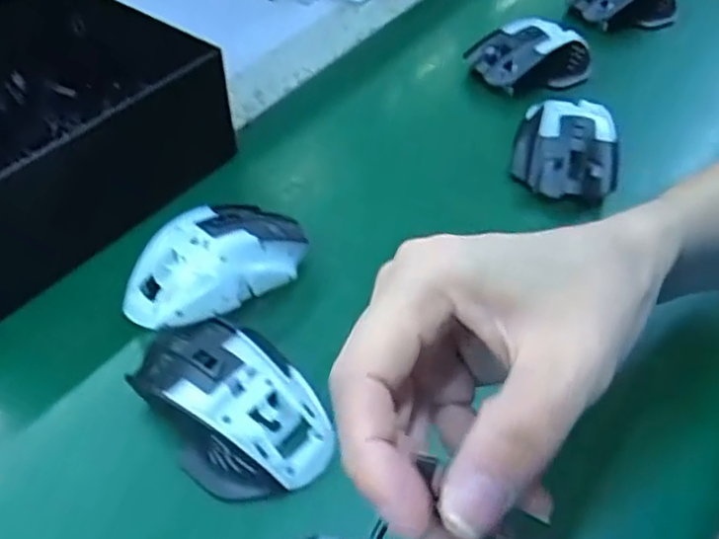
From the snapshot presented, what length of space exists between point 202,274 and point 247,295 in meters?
0.029

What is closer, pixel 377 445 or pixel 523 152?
pixel 377 445

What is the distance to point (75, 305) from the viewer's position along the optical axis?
0.427 m

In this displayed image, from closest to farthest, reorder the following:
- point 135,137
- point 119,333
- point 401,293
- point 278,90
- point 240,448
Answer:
point 401,293 → point 240,448 → point 119,333 → point 135,137 → point 278,90

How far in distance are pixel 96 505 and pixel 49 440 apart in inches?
1.76

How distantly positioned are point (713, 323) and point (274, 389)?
0.278m

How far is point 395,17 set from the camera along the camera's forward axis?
0.661 metres

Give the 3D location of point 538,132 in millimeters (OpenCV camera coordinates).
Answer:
(129, -99, 502)

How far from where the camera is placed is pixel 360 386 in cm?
17.2

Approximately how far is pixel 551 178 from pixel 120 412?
0.313m

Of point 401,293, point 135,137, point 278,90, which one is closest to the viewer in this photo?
point 401,293

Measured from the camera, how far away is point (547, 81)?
23.03 inches

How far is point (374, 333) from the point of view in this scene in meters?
0.180

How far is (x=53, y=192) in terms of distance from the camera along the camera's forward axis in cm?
46.7

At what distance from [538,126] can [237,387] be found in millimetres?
303

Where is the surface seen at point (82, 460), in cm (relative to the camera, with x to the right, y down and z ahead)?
(-14.4, 9.9, 36.1)

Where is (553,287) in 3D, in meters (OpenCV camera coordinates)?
(0.054, 0.005, 0.193)

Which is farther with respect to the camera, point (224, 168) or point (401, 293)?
point (224, 168)

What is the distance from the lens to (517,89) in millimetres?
572

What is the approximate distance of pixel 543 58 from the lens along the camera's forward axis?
0.566 m

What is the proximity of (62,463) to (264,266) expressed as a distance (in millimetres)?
149

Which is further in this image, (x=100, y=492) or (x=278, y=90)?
(x=278, y=90)

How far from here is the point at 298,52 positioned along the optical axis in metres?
0.607
